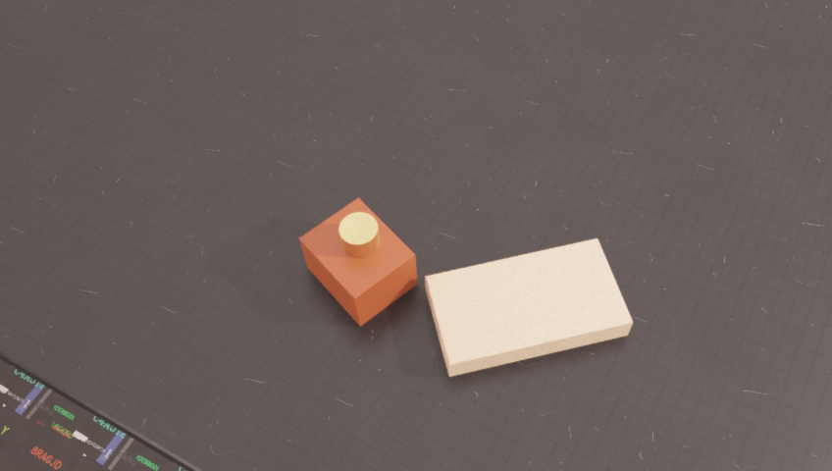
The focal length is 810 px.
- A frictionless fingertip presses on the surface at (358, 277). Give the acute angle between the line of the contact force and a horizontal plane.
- 90°.
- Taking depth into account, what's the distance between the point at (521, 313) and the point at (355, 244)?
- 0.126m.
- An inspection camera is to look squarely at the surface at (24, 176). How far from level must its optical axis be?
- 90°.
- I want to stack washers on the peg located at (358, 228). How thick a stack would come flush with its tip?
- 0.019m.
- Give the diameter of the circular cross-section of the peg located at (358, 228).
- 0.027m.
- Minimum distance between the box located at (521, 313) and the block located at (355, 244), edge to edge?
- 0.009m.
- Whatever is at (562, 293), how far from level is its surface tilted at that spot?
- 0°.
